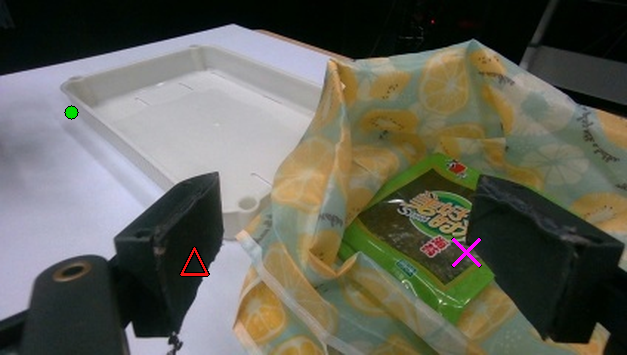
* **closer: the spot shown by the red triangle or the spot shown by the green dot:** the spot shown by the red triangle
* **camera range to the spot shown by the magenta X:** 0.211 metres
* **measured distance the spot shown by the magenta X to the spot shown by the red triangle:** 0.190 metres
